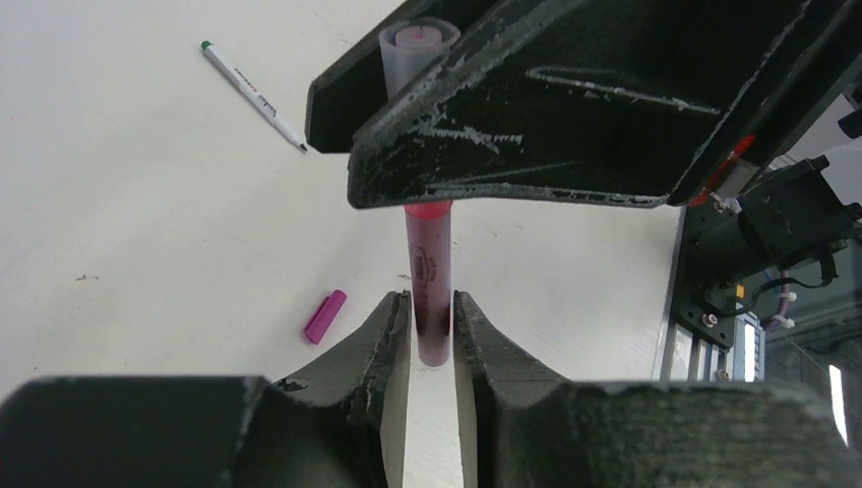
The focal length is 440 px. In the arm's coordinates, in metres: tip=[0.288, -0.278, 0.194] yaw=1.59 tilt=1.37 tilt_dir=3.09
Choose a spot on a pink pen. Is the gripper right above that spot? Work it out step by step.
Pink pen: at (417, 40)
Where the gripper would land: (432, 302)
Offset right in the image ~ -0.030 m
Offset up in the image ~ 0.016 m
Image right, in the arm's axes = (cos(yaw), sin(yaw)) = (cos(1.59), sin(1.59)) = (-0.019, 1.000)
Image up, in the arm's axes = (-sin(yaw), cos(yaw)) = (-1.000, -0.019)
Move = offset right * image right + offset up * image up = -0.030 * (-0.019, 1.000) + 0.016 * (-1.000, -0.019) = (-0.015, -0.030) m
Goal = tip + move = (0.288, -0.278) + (-0.015, -0.030) = (0.273, -0.308) m
Length of the move = sqrt((-0.015)**2 + (-0.030)**2) = 0.034 m
Lined up (within 0.02 m)? 0.034 >= 0.02, so no
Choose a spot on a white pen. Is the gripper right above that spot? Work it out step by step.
White pen: at (213, 55)
Where the gripper would land: (432, 302)
Offset right in the image ~ -0.145 m
Offset up in the image ~ 0.271 m
Image right, in the arm's axes = (cos(yaw), sin(yaw)) = (cos(1.59), sin(1.59)) = (-0.019, 1.000)
Image up, in the arm's axes = (-sin(yaw), cos(yaw)) = (-1.000, -0.019)
Move = offset right * image right + offset up * image up = -0.145 * (-0.019, 1.000) + 0.271 * (-1.000, -0.019) = (-0.268, -0.150) m
Goal = tip + move = (0.288, -0.278) + (-0.268, -0.150) = (0.020, -0.428) m
Length of the move = sqrt((-0.268)**2 + (-0.150)**2) = 0.307 m
Lined up (within 0.02 m)? 0.307 >= 0.02, so no
